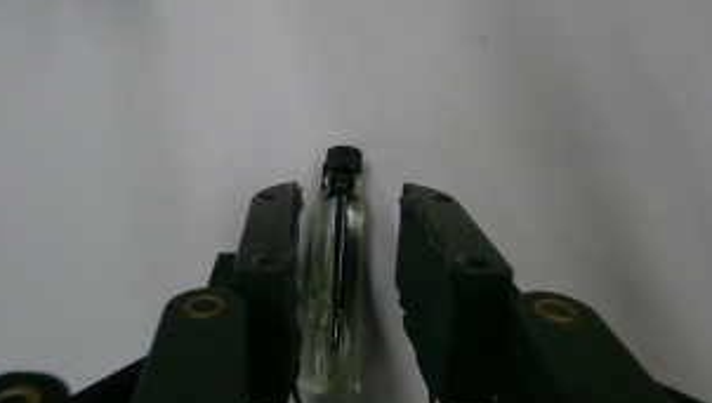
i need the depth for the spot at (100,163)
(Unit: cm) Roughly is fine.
12cm
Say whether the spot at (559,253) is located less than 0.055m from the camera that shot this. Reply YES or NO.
NO
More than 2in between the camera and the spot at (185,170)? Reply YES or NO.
YES
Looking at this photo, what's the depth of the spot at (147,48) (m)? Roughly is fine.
0.13m
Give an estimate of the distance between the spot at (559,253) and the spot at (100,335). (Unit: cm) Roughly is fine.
10cm
